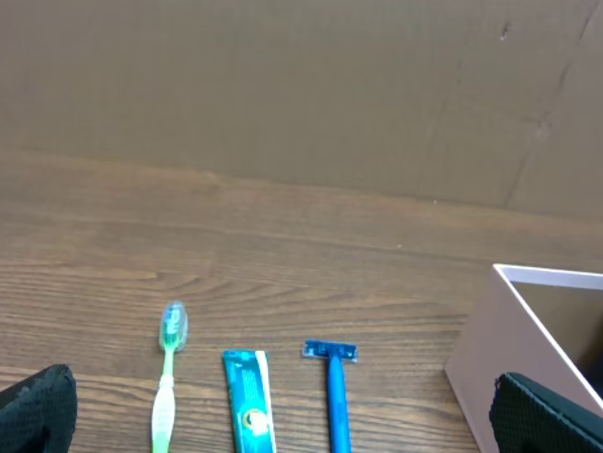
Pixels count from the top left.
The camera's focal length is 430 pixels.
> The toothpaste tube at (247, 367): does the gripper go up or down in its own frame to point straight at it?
down
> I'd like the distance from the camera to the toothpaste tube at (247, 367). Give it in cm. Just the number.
30.1
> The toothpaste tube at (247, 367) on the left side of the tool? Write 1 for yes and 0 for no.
1
